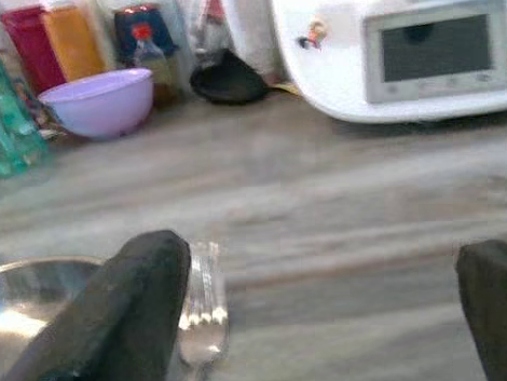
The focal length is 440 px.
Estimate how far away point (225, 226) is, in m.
0.300
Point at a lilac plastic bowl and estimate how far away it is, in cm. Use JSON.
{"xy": [101, 106], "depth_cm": 51.0}
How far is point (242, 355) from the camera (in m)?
0.193
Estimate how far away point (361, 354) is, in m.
0.182
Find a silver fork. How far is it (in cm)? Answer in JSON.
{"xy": [202, 335], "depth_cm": 20.8}
